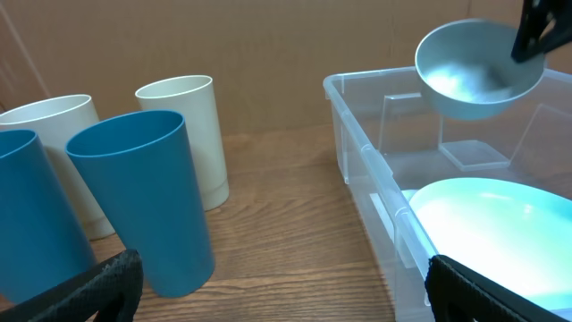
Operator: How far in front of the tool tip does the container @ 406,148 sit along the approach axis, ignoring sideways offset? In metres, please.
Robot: Roughly 0.364 metres.
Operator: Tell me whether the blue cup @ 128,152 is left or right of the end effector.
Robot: My answer: left.
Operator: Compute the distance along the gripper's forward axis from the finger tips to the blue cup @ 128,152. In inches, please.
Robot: I'd say 4.4 inches.
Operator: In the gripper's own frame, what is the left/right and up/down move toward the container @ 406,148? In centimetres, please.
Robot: You'd move 19.3 centimetres to the right and 11.5 centimetres down.
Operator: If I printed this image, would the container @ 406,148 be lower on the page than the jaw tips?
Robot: No.
